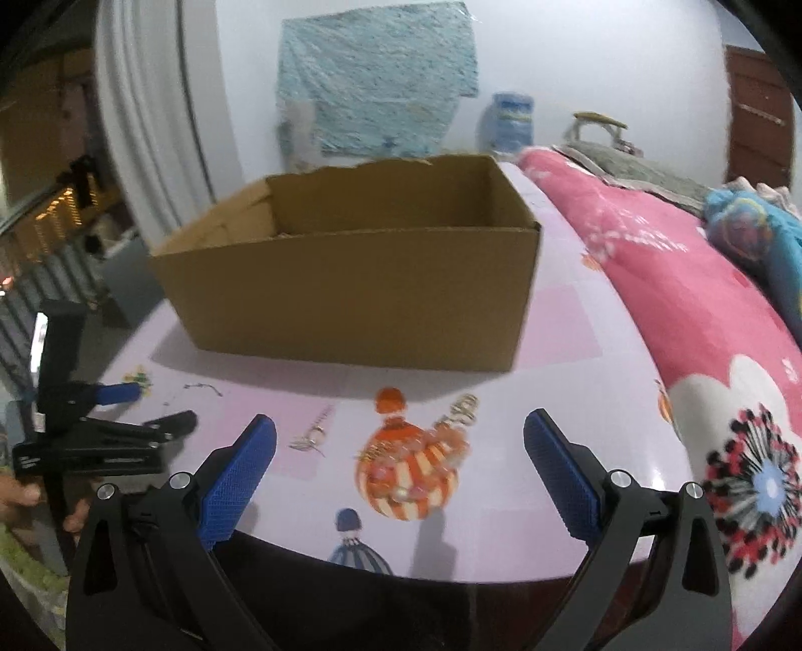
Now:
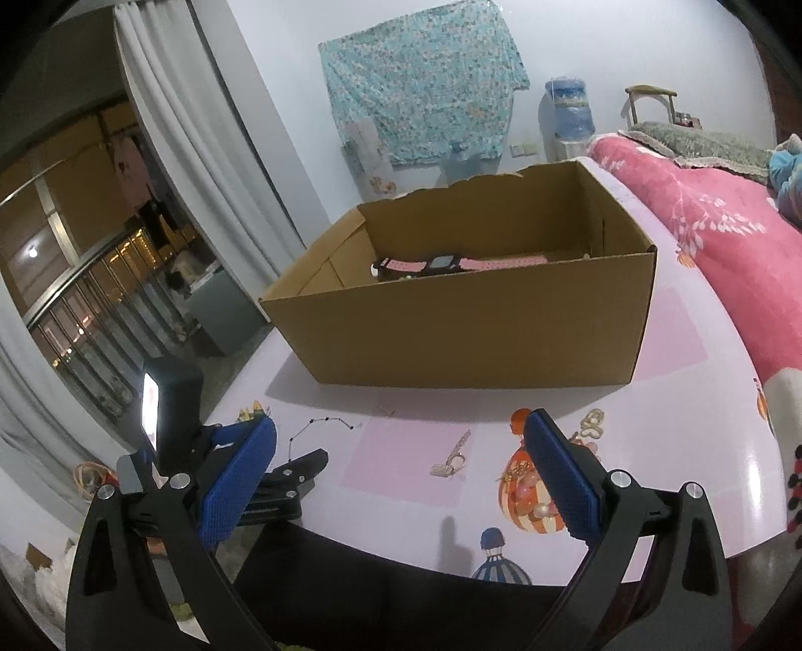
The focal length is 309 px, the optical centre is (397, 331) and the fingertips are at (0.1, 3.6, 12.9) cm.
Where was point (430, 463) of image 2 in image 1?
[290, 435]
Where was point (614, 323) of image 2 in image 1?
[489, 303]
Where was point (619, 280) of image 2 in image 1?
[498, 255]
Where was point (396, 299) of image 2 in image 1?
[279, 257]
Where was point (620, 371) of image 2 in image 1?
[499, 358]
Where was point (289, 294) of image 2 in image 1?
[178, 250]
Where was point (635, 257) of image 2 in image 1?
[515, 233]
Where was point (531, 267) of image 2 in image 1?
[410, 232]
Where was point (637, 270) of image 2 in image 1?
[517, 246]
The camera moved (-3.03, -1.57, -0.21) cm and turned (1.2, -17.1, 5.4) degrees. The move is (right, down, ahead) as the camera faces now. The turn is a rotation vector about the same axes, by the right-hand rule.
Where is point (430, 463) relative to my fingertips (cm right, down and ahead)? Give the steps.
Same point in image 1: (290, 435)
Lens distortion: too large to triangulate
Depth ≈ 20.9 cm
Right of the camera ≈ 2.4 cm
Down from the camera ≈ 9.6 cm
From the fingertips = (right, down, depth) - fingertips = (2.4, 9.6, 20.9) - (0.1, 3.6, 12.9) = (2.3, 6.0, 8.0) cm
Between the fingers? no
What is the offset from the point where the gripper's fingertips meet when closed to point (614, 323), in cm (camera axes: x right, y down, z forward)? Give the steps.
Same point in image 1: (489, 303)
Lens distortion: large, but it mostly cancels out here
With the camera's turn undone = (489, 303) rotated by (-1.2, 17.1, -5.4) degrees = (599, 291)
Parallax in y = 291 - 323 = -32 px
Pixels from centre = 291 - 331 = -40 px
Depth = (focal length · move down - pixels from centre · move ahead) / parallax = (309 · (-1.57) - (-40) · (-0.21)) / (-32) = (-485.13 - 8.4) / (-32) = -493.53 / (-32) = 15.4 cm
Right of the camera ≈ 13.2 cm
Down from the camera ≈ -0.5 cm
From the fingertips = (right, down, depth) - fingertips = (13.2, -0.5, 15.4) - (0.1, 3.6, 12.9) = (13.1, -4.1, 2.5) cm
Between the fingers? no
